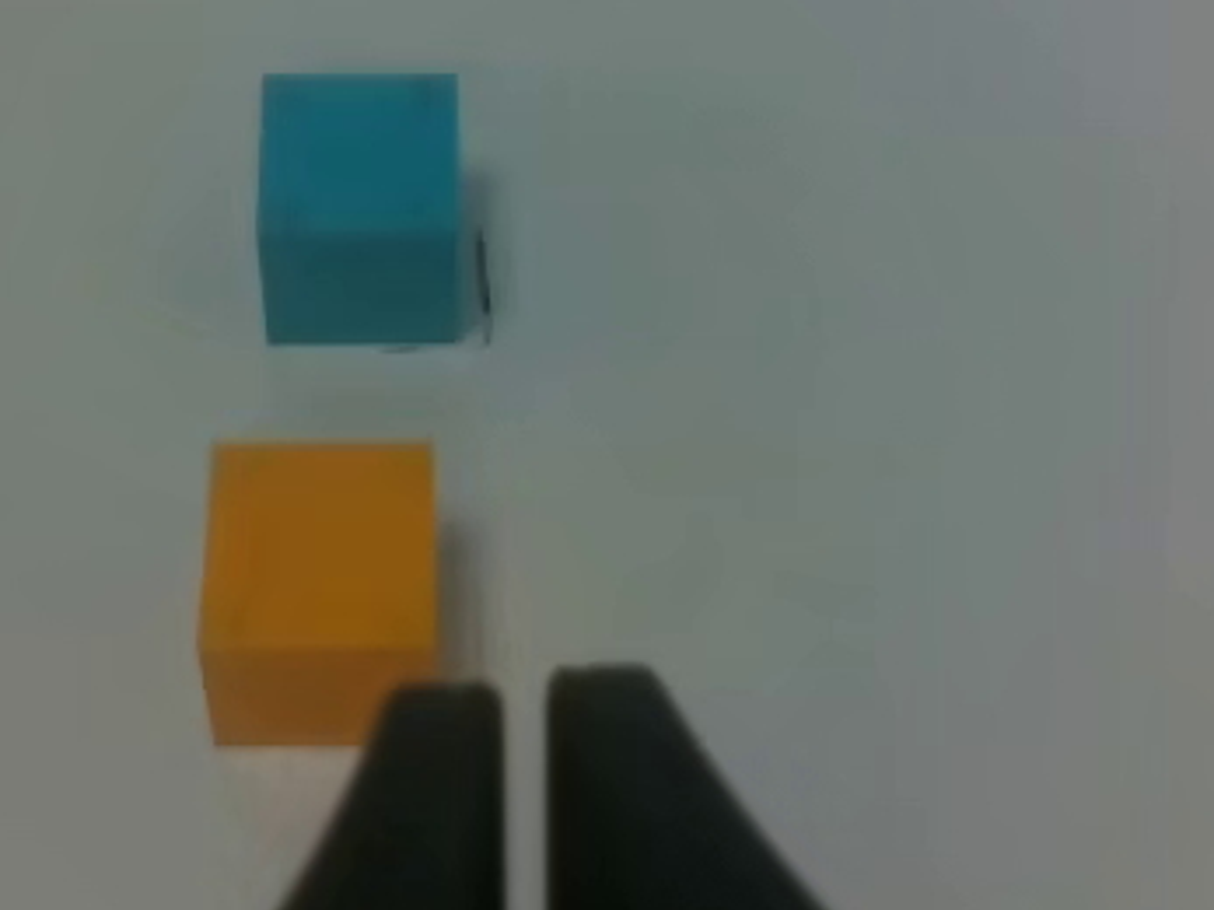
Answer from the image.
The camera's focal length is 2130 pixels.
**Question:** If the photo is cropped starting at the upper edge, would the blue cube at (362, 208) be removed before the orange cube at (316, 589)?
**Answer:** yes

**Question:** Is the orange cube at (316, 589) closer to the right or left edge of the photo?
**Answer:** left

